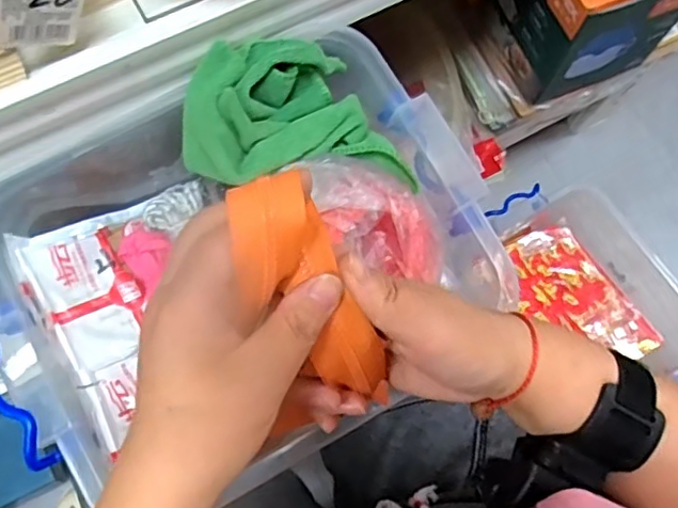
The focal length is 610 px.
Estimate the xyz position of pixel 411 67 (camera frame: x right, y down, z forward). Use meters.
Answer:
(0.086, -0.223, 0.736)

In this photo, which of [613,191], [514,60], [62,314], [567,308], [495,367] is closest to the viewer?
[495,367]

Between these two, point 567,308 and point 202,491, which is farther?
point 567,308

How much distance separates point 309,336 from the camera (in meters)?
0.251

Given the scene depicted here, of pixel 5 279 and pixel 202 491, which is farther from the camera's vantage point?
pixel 5 279

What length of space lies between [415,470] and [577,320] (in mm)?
533

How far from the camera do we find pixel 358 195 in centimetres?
38.1

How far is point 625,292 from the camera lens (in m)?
0.945

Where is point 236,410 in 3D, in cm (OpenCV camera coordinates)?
(-4.0, 6.1, 23.5)

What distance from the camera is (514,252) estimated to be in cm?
95.9

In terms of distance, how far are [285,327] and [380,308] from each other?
0.140 ft

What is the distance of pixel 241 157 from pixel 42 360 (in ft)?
0.591

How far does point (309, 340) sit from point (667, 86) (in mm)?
1052

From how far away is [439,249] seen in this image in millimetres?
430

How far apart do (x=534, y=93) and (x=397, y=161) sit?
0.395 meters

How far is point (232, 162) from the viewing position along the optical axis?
0.387 metres

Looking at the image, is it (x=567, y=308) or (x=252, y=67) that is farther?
(x=567, y=308)

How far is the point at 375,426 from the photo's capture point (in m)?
0.490

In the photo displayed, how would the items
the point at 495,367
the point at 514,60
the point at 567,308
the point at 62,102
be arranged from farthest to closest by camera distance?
1. the point at 567,308
2. the point at 514,60
3. the point at 62,102
4. the point at 495,367

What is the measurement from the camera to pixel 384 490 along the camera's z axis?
0.479 m

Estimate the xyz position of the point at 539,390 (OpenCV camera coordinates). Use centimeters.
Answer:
(9.9, 6.7, 30.8)

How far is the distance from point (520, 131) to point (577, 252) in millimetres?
273

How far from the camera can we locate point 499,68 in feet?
2.476
